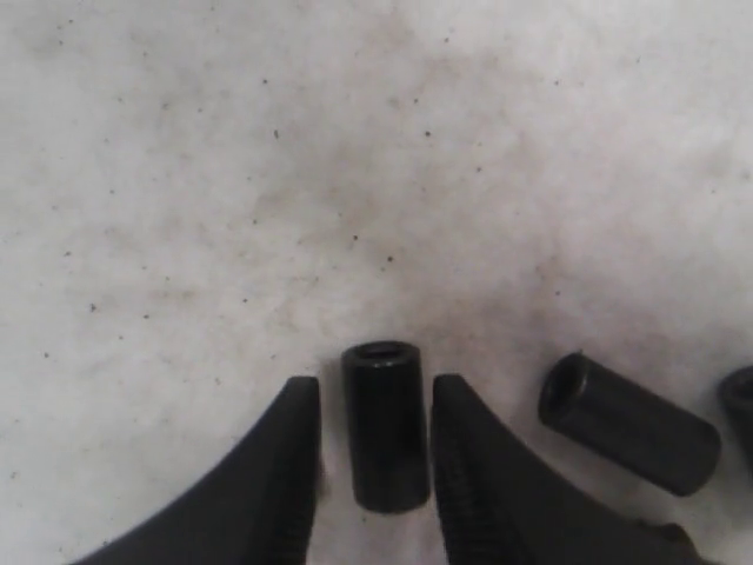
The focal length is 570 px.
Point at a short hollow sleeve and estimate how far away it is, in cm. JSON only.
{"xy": [385, 426], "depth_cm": 12.0}
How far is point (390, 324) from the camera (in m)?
0.135
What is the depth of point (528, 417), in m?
0.137
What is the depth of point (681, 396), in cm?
13.5
